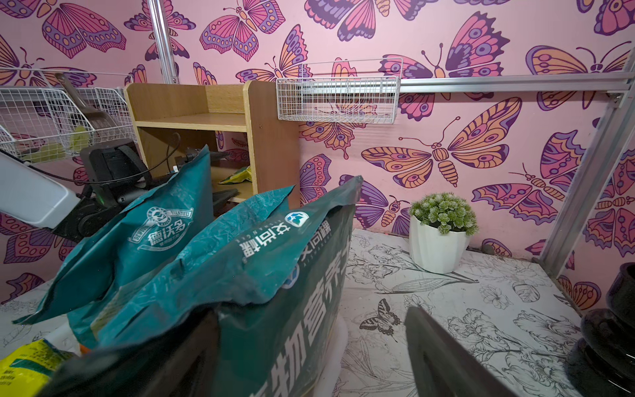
axial distance tip to the bag at (x=117, y=258):
112 millimetres
lateral correction for the bag at (x=117, y=258):
left: 199 millimetres
